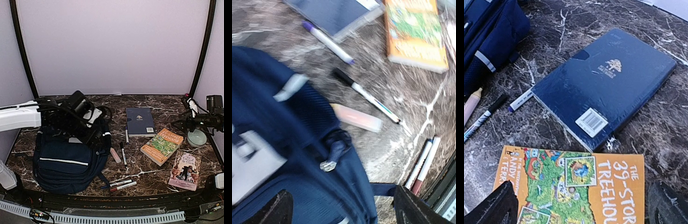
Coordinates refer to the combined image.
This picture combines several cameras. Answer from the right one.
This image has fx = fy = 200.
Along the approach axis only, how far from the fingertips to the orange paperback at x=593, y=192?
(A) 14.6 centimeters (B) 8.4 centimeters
(B)

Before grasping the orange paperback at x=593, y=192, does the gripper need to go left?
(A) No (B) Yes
(A)

